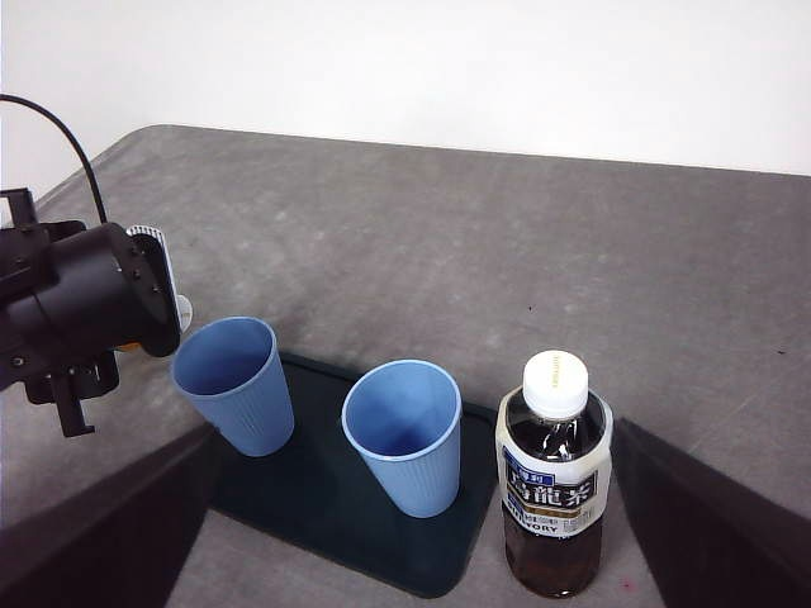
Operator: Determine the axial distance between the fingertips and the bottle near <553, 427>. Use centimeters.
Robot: 13.7 centimeters.
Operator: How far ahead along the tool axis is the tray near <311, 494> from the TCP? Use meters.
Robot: 0.276 meters.
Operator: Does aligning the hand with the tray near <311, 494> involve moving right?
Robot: No.
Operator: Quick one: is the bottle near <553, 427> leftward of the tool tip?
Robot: No.
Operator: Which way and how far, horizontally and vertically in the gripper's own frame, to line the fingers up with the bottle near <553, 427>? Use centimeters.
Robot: Right: 6.7 centimeters; down: 8.8 centimeters.
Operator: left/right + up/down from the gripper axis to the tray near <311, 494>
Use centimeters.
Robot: Left: 8.6 centimeters; down: 24.5 centimeters.
